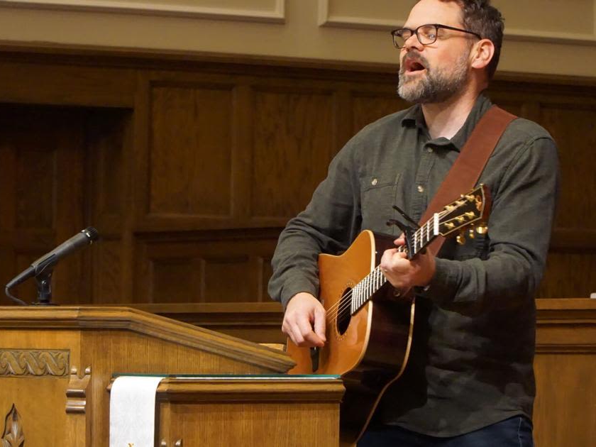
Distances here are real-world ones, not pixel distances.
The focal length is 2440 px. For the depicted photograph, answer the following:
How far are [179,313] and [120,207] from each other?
5.30m

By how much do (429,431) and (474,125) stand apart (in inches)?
31.8

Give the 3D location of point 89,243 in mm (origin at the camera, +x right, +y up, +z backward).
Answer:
(-563, -54, -6580)

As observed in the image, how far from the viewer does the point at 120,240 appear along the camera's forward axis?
703 inches

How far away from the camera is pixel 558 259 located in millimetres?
18961

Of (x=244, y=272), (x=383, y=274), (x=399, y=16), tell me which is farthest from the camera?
(x=399, y=16)

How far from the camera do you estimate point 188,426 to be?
457 cm

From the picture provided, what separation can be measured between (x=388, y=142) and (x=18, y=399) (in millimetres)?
1428

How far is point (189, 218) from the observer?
58.6ft

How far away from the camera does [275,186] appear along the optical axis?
59.6ft

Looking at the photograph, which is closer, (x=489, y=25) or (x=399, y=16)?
(x=489, y=25)

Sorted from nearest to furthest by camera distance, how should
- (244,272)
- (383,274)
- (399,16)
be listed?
(383,274), (244,272), (399,16)

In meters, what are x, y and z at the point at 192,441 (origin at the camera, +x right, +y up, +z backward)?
(-0.20, -0.41, -4.57)

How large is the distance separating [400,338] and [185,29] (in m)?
12.9

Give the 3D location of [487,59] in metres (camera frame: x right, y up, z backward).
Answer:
(0.45, 0.39, -5.76)

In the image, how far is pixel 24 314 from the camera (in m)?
4.85

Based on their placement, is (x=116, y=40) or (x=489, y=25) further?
(x=116, y=40)

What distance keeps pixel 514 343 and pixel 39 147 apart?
13718 mm

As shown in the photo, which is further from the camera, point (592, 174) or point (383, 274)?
point (592, 174)

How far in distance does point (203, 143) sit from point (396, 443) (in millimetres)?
12729

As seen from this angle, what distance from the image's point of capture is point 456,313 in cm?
526

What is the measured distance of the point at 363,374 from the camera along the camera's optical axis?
521 centimetres

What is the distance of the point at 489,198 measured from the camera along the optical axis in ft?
15.6
